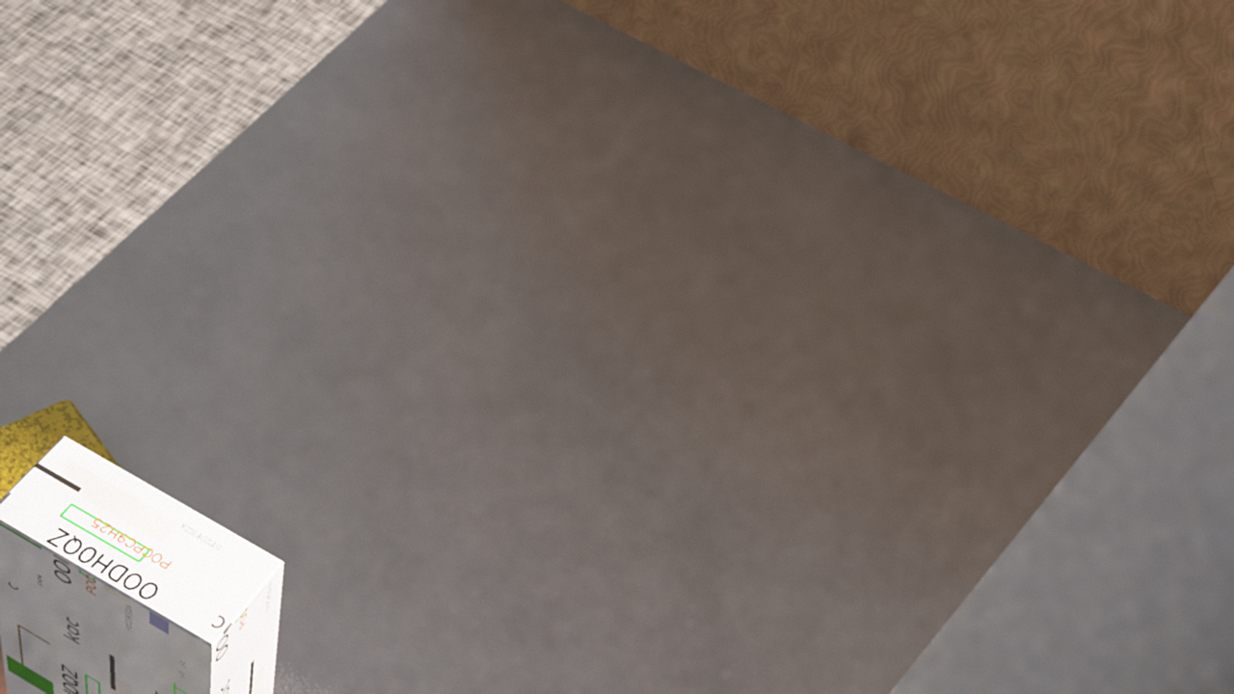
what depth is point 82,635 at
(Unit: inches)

24.7 inches

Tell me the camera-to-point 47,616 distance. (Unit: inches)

24.9 inches

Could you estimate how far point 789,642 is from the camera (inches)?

33.4 inches

